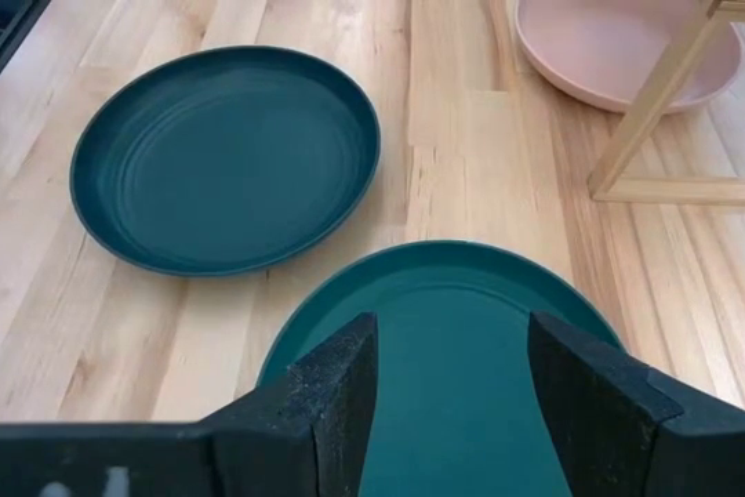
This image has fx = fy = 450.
On which side should I place a label so it stays clear of the dark teal plate at (228, 156), left or right?
(a) left
(b) right
Answer:
(b) right
If only the left half of the picture were kept, would the part of the pink plate at (595, 42) be cropped out?
(a) yes
(b) no
Answer:
(a) yes
